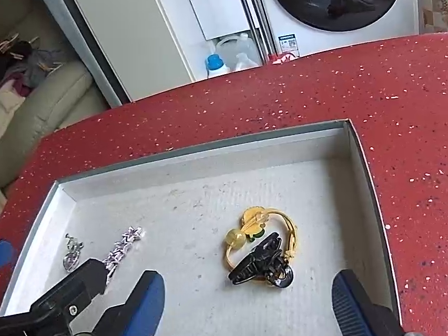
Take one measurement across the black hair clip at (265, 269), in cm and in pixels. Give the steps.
Actual size ≈ 3.0 cm
Edge pixels: (250, 252), (283, 288)
Apparent size = √((283 - 250)² + (288 - 252)²) = 49 px
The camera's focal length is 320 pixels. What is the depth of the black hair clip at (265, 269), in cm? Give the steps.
Distance from the camera = focal length · actual size / apparent size = 320 · 3.0 / 49 = 19.6 cm
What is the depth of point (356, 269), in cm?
18.6
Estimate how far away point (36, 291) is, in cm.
24.5
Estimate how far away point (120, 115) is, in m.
0.421
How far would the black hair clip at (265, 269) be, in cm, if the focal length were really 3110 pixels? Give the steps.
Distance from the camera = focal length · actual size / apparent size = 3110 · 3.0 / 49 = 190.4 cm
